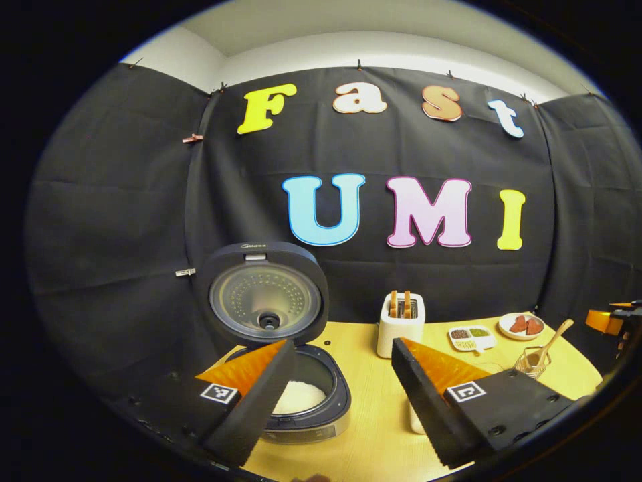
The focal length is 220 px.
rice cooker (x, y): (296, 394)
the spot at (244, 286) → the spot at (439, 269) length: 68.1 cm
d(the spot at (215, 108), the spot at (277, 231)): 95.4 cm
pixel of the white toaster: (402, 322)
